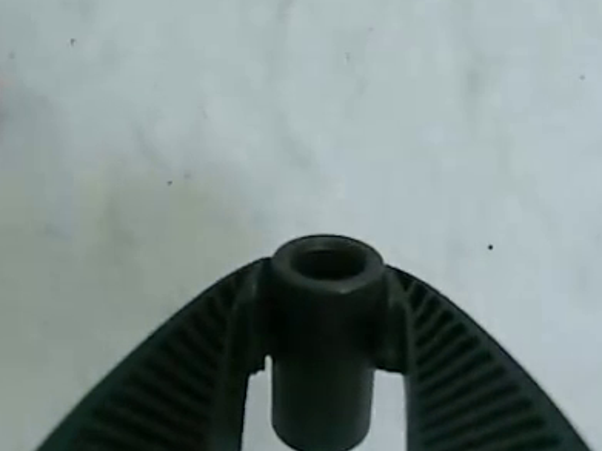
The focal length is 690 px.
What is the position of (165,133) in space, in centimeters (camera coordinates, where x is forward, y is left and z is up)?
(17.1, 3.2, 2.2)

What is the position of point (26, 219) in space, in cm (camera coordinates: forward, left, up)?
(17.0, 6.4, 0.2)

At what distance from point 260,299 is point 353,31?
0.261 feet

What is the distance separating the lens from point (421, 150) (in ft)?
0.56

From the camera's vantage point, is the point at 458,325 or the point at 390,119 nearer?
the point at 458,325

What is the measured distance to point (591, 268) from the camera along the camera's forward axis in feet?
0.56

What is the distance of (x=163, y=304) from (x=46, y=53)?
0.07 meters

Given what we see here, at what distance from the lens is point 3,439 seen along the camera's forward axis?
166 mm

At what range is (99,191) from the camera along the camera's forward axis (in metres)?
0.17

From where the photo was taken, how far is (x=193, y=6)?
172mm

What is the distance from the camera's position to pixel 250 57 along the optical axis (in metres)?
0.17

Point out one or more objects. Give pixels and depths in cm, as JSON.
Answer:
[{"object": "black sleeve", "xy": [321, 380], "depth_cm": 12.3}]

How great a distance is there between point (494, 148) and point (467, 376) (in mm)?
84

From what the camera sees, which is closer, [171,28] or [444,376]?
[444,376]

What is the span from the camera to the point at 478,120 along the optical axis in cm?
17.2

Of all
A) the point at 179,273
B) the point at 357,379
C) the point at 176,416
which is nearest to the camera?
the point at 176,416

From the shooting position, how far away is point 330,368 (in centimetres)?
12.2
